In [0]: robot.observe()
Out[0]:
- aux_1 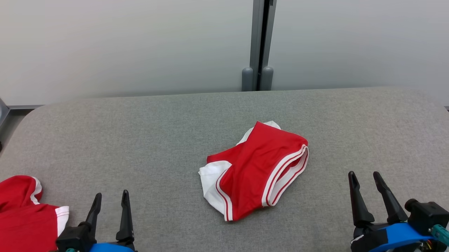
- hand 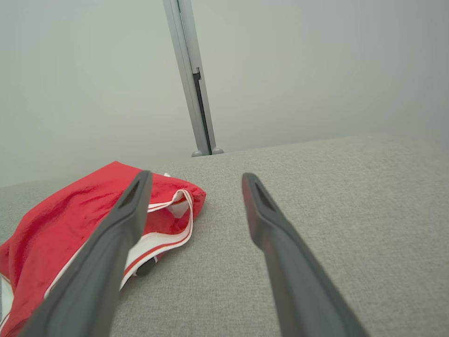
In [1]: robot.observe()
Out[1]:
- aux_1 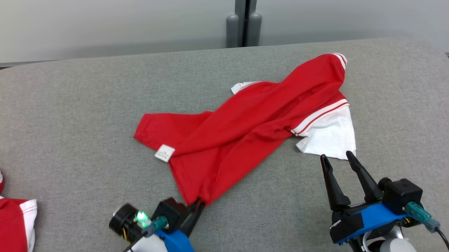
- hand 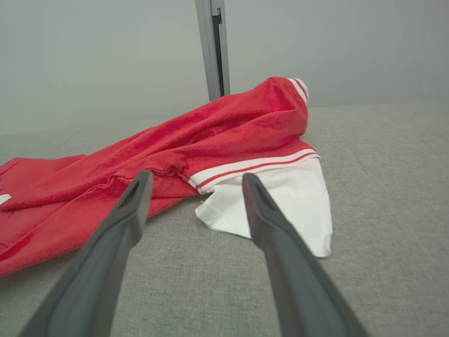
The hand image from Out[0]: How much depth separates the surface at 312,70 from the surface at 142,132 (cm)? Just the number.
10.0
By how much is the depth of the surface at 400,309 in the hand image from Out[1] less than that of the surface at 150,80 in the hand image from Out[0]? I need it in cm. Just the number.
49.4
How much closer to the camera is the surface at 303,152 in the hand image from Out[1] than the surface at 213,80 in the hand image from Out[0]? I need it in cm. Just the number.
38.4
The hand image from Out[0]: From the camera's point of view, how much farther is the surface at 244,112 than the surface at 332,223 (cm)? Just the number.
43.2
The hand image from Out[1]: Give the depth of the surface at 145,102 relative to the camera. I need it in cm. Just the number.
69.6
